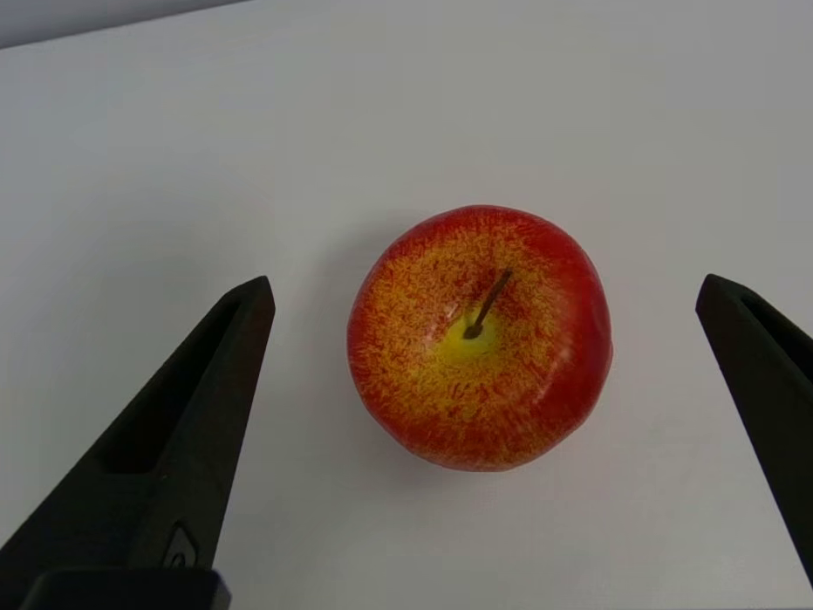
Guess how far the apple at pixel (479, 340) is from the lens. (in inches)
6.0 inches.
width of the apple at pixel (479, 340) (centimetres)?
7.5 centimetres.
